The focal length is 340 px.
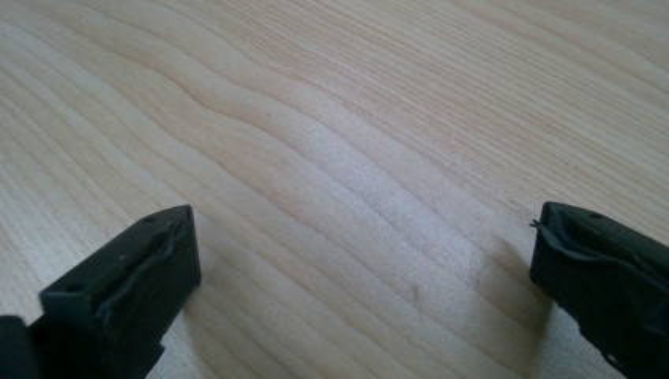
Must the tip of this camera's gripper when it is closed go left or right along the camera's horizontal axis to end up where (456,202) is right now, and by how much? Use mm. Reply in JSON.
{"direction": "right", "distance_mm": 30}

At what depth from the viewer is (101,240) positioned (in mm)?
101

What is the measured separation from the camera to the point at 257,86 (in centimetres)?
12.9

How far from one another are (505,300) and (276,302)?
6.3cm

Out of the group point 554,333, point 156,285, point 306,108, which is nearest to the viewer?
point 156,285

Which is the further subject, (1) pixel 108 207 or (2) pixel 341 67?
(2) pixel 341 67

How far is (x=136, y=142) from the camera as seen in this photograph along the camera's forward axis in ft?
0.384

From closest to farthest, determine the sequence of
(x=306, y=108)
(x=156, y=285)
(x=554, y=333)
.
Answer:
(x=156, y=285)
(x=554, y=333)
(x=306, y=108)

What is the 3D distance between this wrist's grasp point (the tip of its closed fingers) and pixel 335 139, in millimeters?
26

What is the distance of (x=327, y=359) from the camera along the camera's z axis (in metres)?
0.088

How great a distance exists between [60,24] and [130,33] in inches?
1.23

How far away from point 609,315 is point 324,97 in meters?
0.102

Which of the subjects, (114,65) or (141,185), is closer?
(141,185)

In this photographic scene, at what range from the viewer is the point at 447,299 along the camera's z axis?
95 mm

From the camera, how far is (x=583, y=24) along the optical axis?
14.5 centimetres

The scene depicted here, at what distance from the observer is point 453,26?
145mm

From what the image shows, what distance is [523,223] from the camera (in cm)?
10.5

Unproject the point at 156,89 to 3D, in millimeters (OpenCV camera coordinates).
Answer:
(-66, -38, 128)

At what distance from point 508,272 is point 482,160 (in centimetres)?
3.7

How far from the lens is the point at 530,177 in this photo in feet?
0.366

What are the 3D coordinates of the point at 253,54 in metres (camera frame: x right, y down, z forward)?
(-0.032, -0.054, 0.137)

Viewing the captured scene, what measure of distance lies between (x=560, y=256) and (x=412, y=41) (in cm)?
10.2

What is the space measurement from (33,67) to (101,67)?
26 mm

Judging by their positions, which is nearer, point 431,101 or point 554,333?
point 554,333

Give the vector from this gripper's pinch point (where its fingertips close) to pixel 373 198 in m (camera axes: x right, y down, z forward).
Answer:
(0.004, -0.004, -0.004)

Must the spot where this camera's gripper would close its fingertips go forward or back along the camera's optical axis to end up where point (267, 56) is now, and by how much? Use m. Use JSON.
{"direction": "forward", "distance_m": 0.024}

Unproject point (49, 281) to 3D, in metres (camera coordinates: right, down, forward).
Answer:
(-0.080, 0.026, 0.095)
